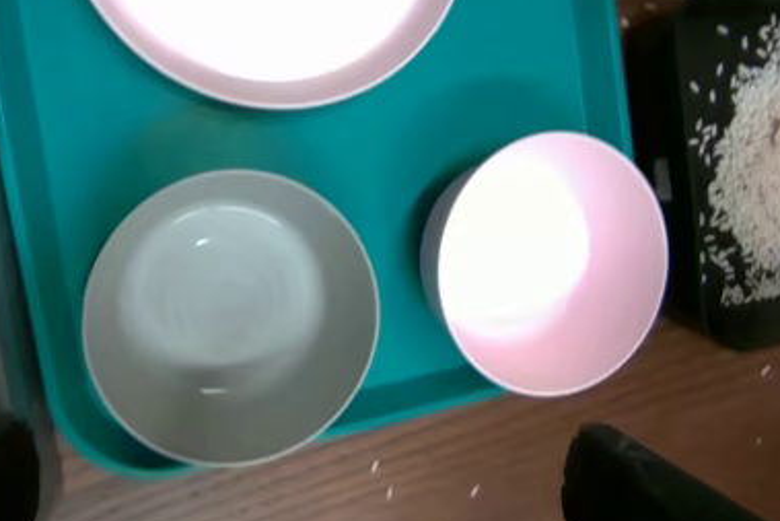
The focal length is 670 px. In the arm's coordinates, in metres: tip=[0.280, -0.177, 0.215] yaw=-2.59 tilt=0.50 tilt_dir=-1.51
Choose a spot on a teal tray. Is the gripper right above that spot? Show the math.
Teal tray: pixel (108, 132)
Going straight down, the gripper lands at: (181, 279)
Offset right in the image ≈ -0.032 m
Offset up in the image ≈ 0.066 m
Image right, in the arm's axes = (cos(yaw), sin(yaw)) = (cos(-2.59), sin(-2.59)) = (-0.852, -0.524)
Image up, in the arm's axes = (-sin(yaw), cos(yaw)) = (0.524, -0.852)
Move = offset right × image right + offset up × image up = -0.032 × (-0.852, -0.524) + 0.066 × (0.524, -0.852) = (0.062, -0.039) m
Goal = tip + move = (0.280, -0.177) + (0.062, -0.039) = (0.342, -0.216) m
Distance to move = √(0.062² + (-0.039)²) = 0.073 m
Lined up (within 0.02 m)? 0.073 ≥ 0.02, so no
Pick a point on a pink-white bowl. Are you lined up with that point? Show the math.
Pink-white bowl: pixel (546, 239)
Going straight down, the gripper lands at: (181, 279)
Offset right in the image ≈ 0.186 m
Offset up in the image ≈ 0.017 m
Image right, in the arm's axes = (cos(yaw), sin(yaw)) = (cos(-2.59), sin(-2.59)) = (-0.852, -0.524)
Image up, in the arm's axes = (-sin(yaw), cos(yaw)) = (0.524, -0.852)
Move = offset right × image right + offset up × image up = 0.186 × (-0.852, -0.524) + 0.017 × (0.524, -0.852) = (-0.150, -0.112) m
Goal = tip + move = (0.280, -0.177) + (-0.150, -0.112) = (0.130, -0.289) m
Distance to move = √((-0.150)² + (-0.112)²) = 0.187 m
Lined up (within 0.02 m)? 0.187 ≥ 0.02, so no
